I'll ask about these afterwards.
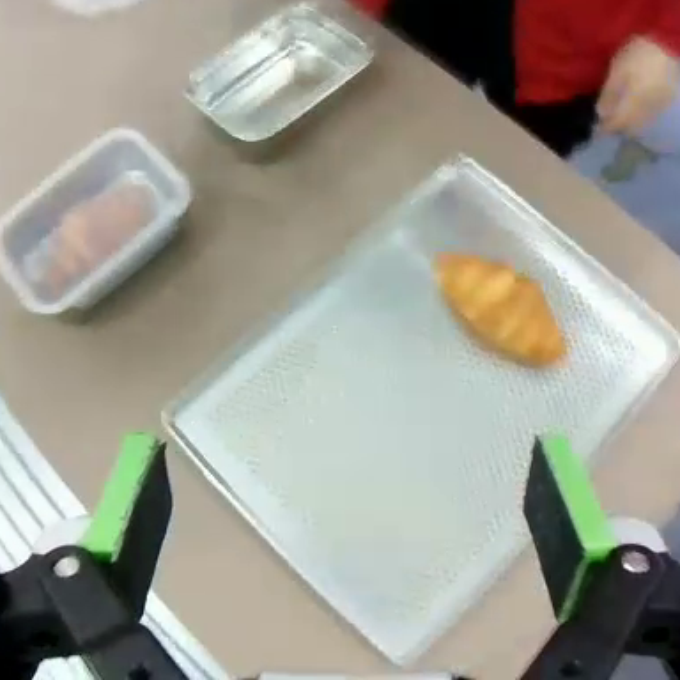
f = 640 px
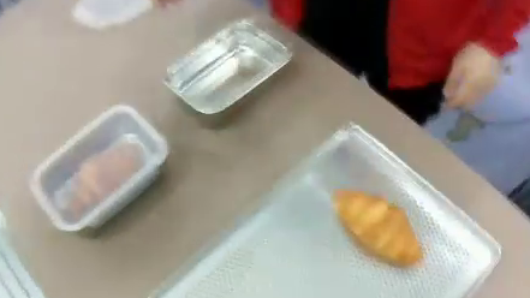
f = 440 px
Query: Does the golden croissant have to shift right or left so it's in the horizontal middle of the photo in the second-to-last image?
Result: left
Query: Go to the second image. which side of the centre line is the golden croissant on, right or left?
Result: right
